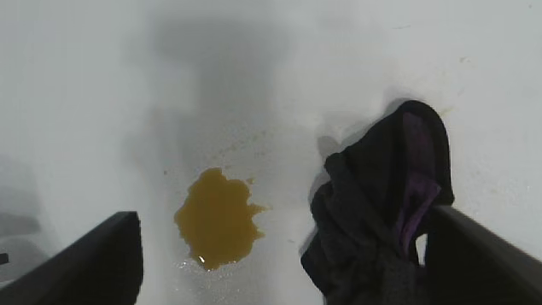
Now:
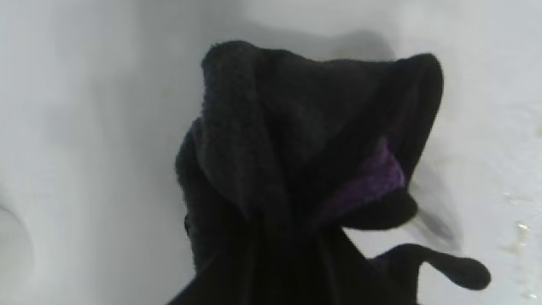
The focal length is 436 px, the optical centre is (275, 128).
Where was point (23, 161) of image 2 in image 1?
[73, 233]
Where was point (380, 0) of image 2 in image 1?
[274, 99]
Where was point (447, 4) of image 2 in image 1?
[311, 96]
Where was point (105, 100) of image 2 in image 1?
[122, 183]
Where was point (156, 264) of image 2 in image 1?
[162, 291]
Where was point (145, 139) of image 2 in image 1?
[148, 205]
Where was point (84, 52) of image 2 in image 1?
[107, 154]
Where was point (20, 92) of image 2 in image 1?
[69, 186]
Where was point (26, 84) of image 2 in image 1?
[73, 180]
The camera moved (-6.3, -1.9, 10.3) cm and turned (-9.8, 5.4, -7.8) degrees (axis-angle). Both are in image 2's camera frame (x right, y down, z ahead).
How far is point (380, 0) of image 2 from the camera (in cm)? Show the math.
In image 1: (274, 99)
Lens distortion: small
With the camera's turn undone = (274, 99) rotated by (9.8, -5.4, 7.8) degrees = (241, 20)
Disparity in x = 241 - 380 = -139 px
Pixels from centre = 241 - 275 = -34 px
Depth = (focal length * move right - pixels from centre * move ahead) / disparity = (436 * (-6.3) - (-34) * 10.3) / (-139) = (-2746.8 - (-350.2)) / (-139) = -2396.6 / (-139) = 17.2 cm
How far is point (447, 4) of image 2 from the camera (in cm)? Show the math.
In image 1: (311, 96)
Lens distortion: small
With the camera's turn undone = (311, 96) rotated by (9.8, -5.4, 7.8) degrees = (280, 22)
Disparity in x = 280 - 447 = -167 px
Pixels from centre = 280 - 275 = 5 px
Depth = (focal length * move right - pixels from centre * move ahead) / disparity = (436 * (-6.3) - 5 * 10.3) / (-167) = (-2746.8 - 51.5) / (-167) = -2798.3 / (-167) = 16.8 cm
